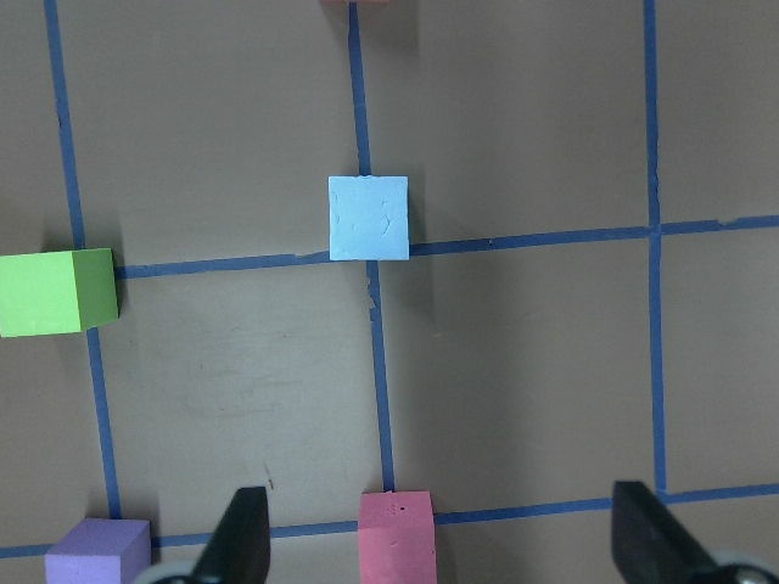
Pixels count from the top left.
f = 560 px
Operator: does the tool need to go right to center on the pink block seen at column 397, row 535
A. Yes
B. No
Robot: B
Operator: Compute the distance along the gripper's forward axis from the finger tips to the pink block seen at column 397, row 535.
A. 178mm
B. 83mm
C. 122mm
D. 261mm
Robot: D
